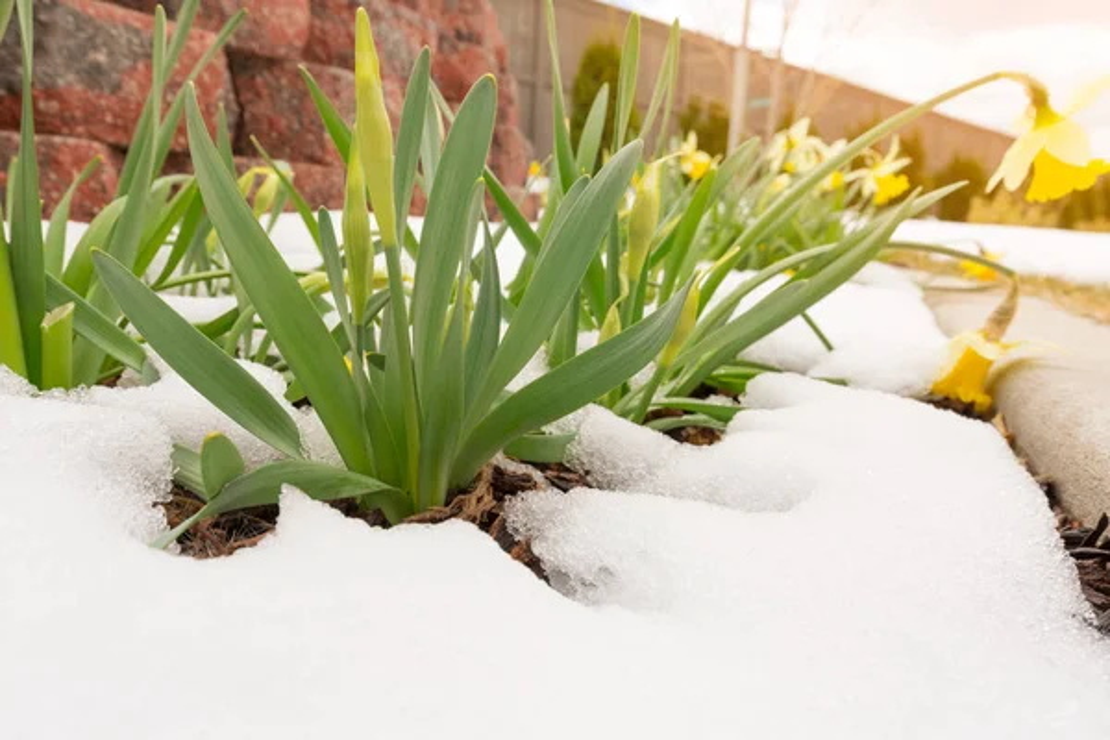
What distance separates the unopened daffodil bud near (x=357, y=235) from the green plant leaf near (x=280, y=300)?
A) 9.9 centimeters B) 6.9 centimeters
B)
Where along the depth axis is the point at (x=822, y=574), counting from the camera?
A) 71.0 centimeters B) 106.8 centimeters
A)
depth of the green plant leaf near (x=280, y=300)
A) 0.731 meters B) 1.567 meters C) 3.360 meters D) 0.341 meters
A)
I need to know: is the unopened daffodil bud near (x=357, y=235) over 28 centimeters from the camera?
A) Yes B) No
A)
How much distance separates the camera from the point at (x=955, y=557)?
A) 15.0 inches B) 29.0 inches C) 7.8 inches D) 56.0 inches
B)
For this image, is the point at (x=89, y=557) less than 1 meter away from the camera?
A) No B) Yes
B)
